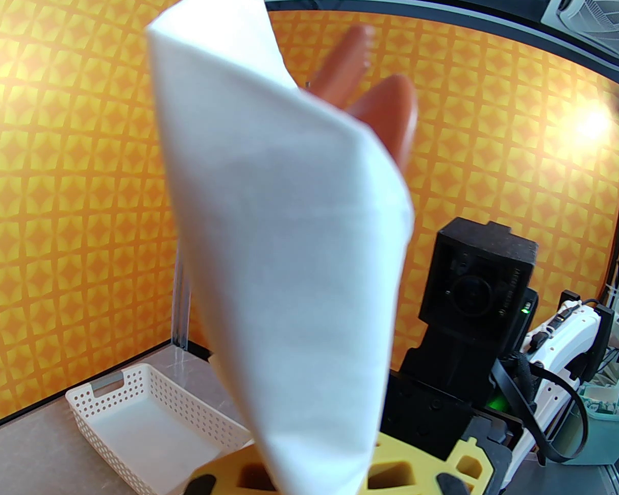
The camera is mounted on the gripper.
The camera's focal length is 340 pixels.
### I want to know how far point x=381, y=77 is from point x=228, y=248. (in mm)
Straight line: 731 millimeters.

### Depth to point x=473, y=71, please. (in mm)
Its depth is about 578 millimeters.

### Pick the nearer of point x=559, y=316 and point x=381, y=77.
Point x=559, y=316 is closer to the camera.

### how far away is point x=228, y=248 from the camera in this shot
(in mm)
40 millimeters or so.

### Report the depth value at point x=411, y=331. (in mm)
Maybe 688 millimeters.

### At what distance from the camera does point x=503, y=62 appear in mm?
Point x=503, y=62 sits about 549 millimeters away.

### From where this photo was taken, how far away is point x=441, y=134 in mm?
The camera is 623 millimeters from point x=441, y=134.

